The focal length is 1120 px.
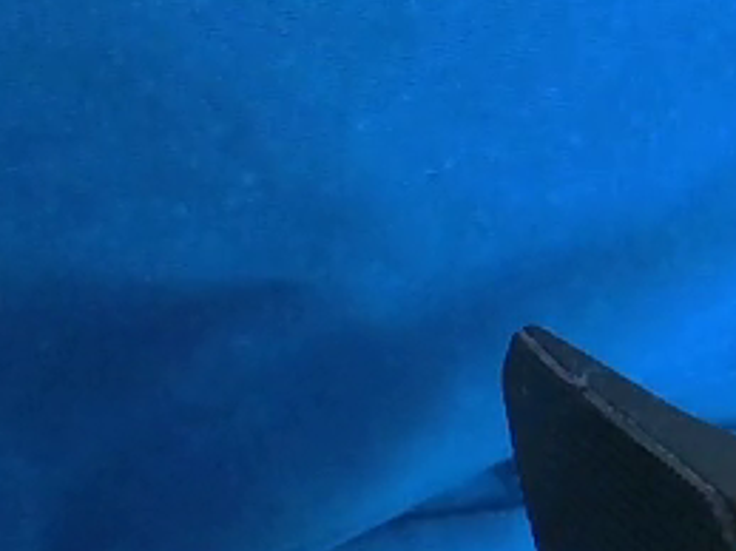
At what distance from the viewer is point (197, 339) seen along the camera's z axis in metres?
0.163

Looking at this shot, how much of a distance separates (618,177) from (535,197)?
0.052 feet

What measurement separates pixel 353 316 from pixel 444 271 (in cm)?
1.6

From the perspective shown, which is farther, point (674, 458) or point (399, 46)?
point (399, 46)

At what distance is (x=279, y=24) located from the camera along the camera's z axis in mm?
157

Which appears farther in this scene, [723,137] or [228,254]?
[723,137]

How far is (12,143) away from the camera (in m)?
0.145

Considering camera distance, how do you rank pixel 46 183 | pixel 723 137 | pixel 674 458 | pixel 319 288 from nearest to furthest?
pixel 674 458
pixel 46 183
pixel 319 288
pixel 723 137

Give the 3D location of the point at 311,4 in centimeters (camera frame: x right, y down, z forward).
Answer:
(-0.8, -3.9, 15.9)

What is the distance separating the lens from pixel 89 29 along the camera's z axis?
146mm

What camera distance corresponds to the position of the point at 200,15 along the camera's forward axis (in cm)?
15.2

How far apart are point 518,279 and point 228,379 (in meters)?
0.050

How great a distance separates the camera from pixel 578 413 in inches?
4.86

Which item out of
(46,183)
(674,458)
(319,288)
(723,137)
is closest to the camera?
(674,458)

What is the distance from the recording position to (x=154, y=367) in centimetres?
16.2

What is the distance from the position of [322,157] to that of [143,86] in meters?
0.029

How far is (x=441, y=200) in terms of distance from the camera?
0.571 ft

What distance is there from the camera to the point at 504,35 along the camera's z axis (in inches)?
6.86

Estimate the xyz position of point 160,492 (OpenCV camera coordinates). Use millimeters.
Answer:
(-31, 32, 165)

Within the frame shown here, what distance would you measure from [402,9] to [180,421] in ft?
0.228

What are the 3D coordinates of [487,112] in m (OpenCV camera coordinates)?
(0.018, -0.025, 0.175)

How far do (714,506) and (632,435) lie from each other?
0.017 metres

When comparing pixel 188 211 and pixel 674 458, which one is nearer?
pixel 674 458
